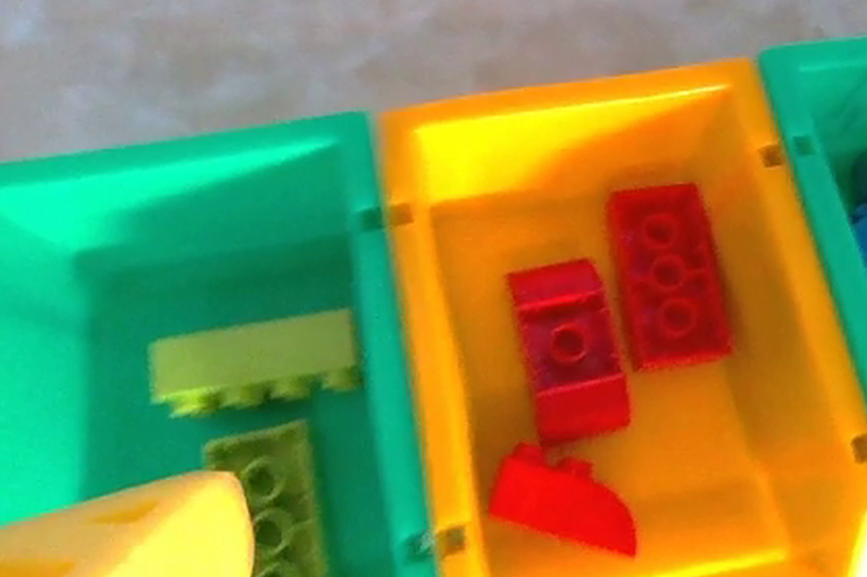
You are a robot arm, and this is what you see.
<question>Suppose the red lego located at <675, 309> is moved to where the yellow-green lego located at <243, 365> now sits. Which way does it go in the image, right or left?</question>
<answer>left</answer>
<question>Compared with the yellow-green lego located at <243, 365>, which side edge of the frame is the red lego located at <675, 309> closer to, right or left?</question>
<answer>right</answer>
